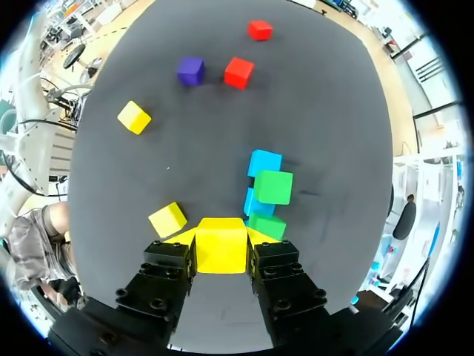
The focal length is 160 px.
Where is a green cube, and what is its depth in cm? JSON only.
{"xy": [272, 187], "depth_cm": 13.4}
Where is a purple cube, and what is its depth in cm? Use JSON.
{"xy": [191, 70], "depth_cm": 16.5}
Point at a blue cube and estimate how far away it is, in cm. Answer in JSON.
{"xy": [262, 159], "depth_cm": 16.2}
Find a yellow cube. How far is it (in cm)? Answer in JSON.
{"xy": [132, 116], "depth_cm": 16.2}
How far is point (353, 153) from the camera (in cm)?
19.3
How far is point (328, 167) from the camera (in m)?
0.19
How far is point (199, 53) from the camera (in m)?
0.20
